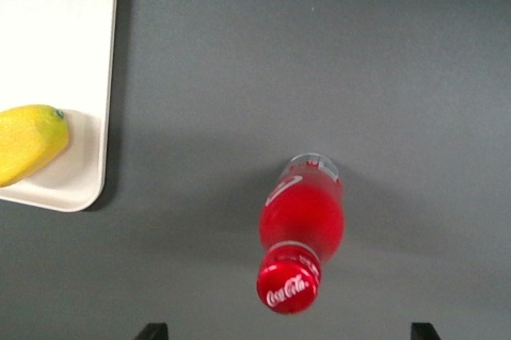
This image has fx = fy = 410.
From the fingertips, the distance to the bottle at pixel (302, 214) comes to 78 millimetres.
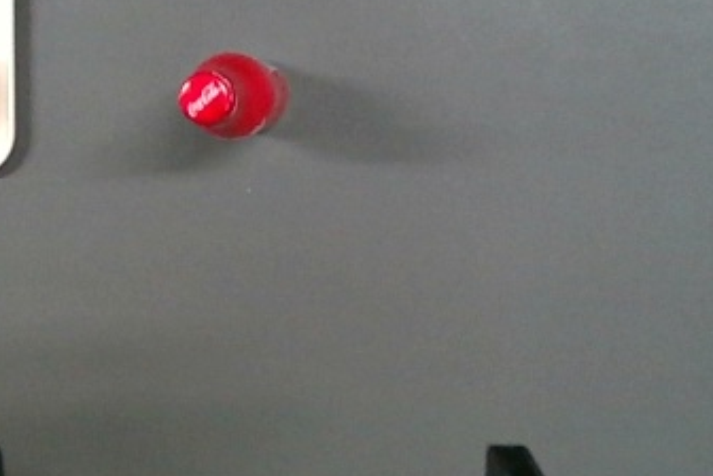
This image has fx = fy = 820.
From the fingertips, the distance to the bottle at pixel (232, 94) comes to 308 millimetres.
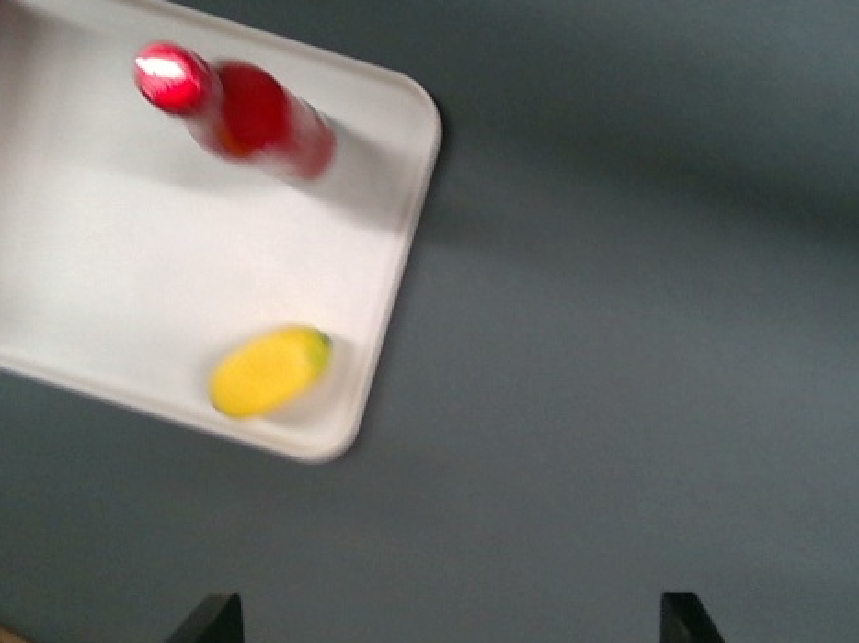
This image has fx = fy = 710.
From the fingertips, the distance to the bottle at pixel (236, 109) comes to 260 millimetres.
